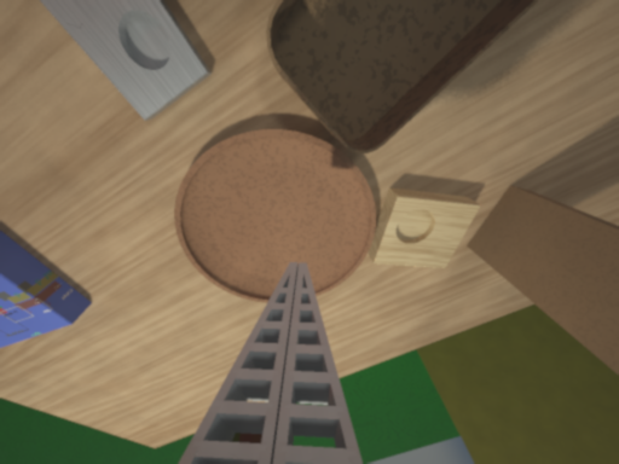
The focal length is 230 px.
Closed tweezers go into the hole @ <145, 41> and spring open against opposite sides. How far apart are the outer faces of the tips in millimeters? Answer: 23
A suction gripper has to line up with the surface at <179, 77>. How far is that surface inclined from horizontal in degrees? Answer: 0
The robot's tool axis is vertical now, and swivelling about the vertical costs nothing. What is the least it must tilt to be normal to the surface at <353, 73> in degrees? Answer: 0
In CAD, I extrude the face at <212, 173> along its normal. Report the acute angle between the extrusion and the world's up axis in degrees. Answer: 19
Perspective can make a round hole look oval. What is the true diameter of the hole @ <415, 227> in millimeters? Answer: 30
